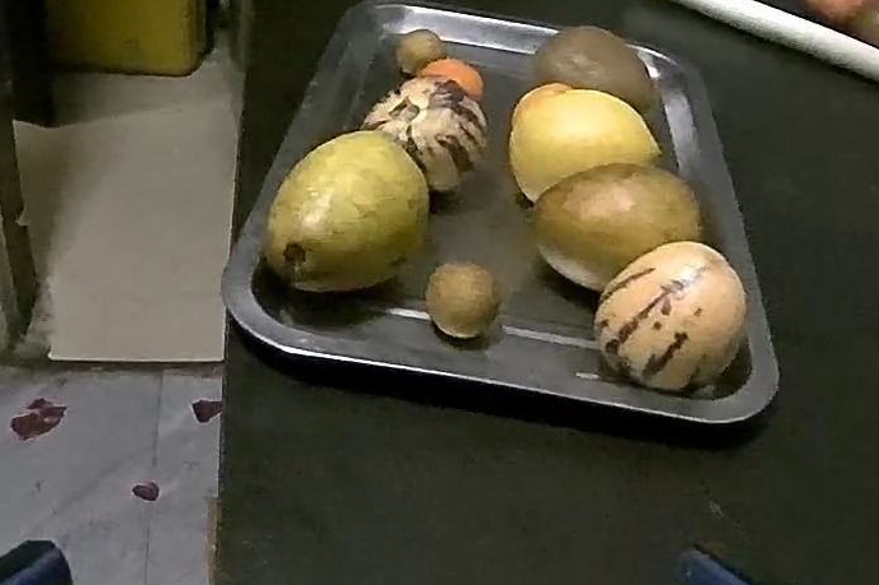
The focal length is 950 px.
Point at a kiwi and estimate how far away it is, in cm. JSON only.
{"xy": [581, 56], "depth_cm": 45.1}
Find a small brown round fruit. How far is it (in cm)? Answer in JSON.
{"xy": [461, 297], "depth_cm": 33.6}
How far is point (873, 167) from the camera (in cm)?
49.6
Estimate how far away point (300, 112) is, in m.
0.432
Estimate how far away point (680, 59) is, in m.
0.524
